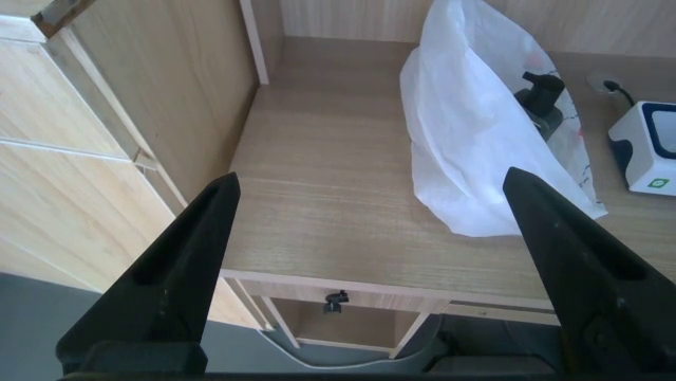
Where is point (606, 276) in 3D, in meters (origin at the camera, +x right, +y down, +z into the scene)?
(0.062, 0.018, 0.080)

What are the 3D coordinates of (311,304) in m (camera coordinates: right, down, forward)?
(-0.066, 0.286, 0.942)

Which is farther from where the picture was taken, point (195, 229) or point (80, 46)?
point (80, 46)

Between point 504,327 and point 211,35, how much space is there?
1.052 metres

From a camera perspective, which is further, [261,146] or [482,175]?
[261,146]

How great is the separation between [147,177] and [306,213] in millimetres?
182

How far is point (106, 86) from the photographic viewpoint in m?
0.292

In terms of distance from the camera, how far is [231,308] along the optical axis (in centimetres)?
80.7

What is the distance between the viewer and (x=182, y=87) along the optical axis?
394 millimetres

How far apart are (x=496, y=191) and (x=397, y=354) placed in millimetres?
658

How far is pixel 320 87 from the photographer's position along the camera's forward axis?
571 millimetres

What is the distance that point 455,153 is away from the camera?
0.395m

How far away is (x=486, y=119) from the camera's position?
14.72 inches

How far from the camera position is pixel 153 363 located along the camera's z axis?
0.065 m

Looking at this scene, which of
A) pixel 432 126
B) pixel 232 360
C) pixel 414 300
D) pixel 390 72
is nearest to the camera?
pixel 432 126

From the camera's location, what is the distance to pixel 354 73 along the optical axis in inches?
23.37

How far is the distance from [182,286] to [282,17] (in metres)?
0.635

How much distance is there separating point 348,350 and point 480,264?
70.3cm

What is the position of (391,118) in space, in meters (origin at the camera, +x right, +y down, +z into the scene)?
(0.084, -0.120, 0.534)

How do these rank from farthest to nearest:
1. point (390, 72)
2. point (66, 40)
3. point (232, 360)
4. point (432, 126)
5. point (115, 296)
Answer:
point (232, 360)
point (390, 72)
point (432, 126)
point (66, 40)
point (115, 296)

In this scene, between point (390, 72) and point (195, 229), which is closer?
point (195, 229)

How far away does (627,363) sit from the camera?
0.074 metres
